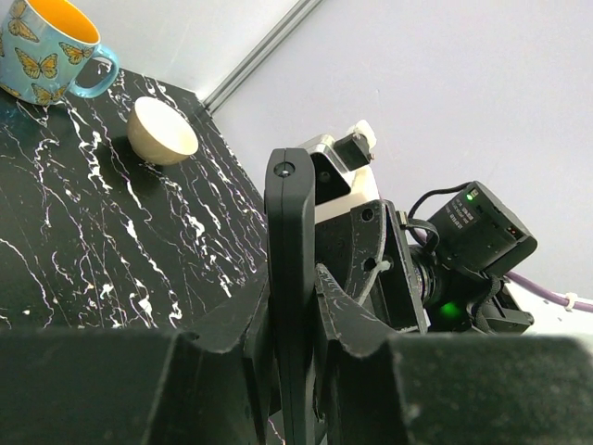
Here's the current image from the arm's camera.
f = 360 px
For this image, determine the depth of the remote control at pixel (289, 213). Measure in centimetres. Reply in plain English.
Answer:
Estimated at 9.1 centimeters.
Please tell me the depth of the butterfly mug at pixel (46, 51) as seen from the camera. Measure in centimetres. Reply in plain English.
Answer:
It's about 41.5 centimeters away.
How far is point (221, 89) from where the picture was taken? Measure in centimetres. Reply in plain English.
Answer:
Maybe 90.4 centimeters.
